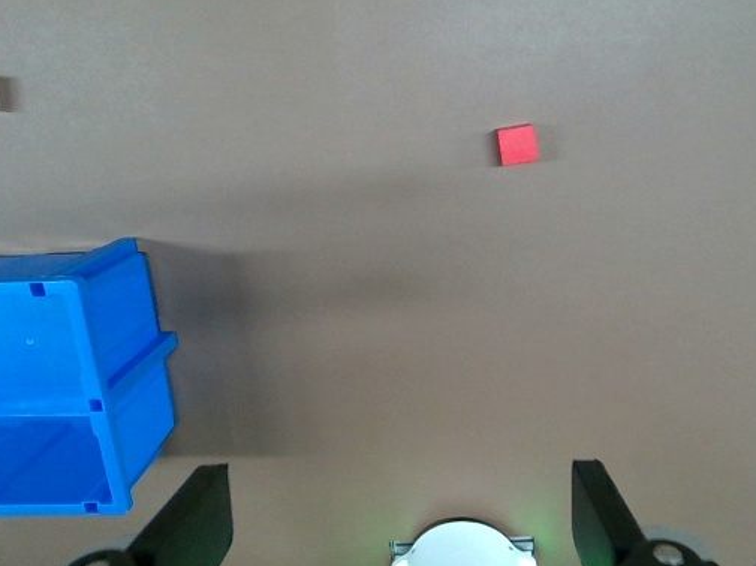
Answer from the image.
Which is farther away in this picture, the large blue bin or the red cube?
the large blue bin
Is the red cube more than 9 cm wide, edge to edge?
no
